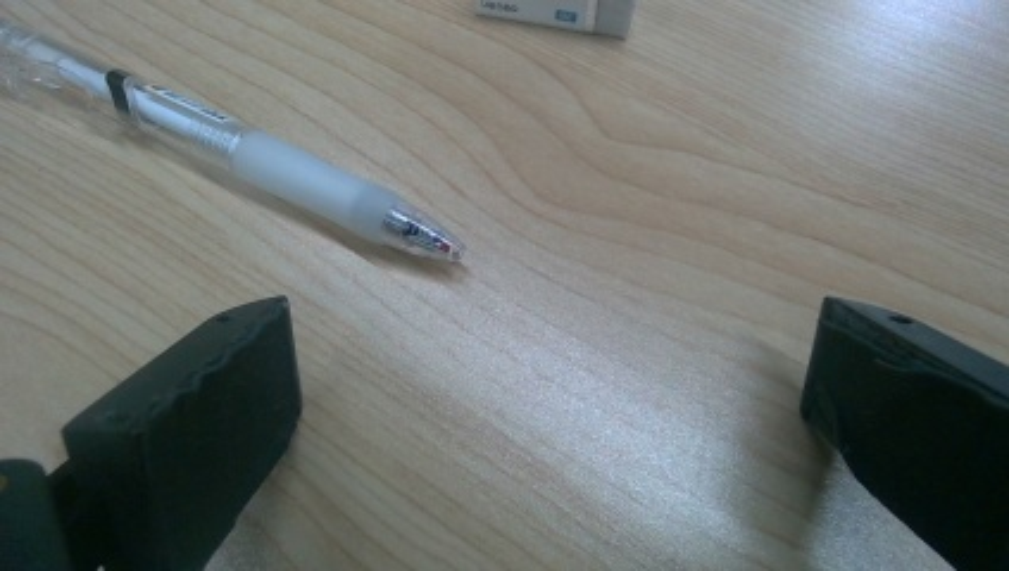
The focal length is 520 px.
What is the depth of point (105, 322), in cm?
10.4
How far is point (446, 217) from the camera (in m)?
0.115
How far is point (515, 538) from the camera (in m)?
0.086
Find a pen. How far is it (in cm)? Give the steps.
Position in the image: (265, 160)
Edge pixels: (219, 165), (239, 119)
Span in pixels = √((239 - 219)² + (165 - 119)²) = 50 px
Actual span ≈ 1.1 cm
Depth = focal length · actual span / span in pixels = 520 · 1.1 / 50 = 11.4 cm
